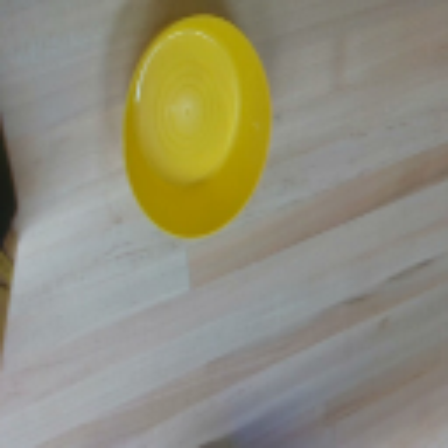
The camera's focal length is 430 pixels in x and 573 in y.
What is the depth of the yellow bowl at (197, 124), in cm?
34.3
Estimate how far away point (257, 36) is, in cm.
34.8
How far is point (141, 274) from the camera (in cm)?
38.9
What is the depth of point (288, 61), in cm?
36.6
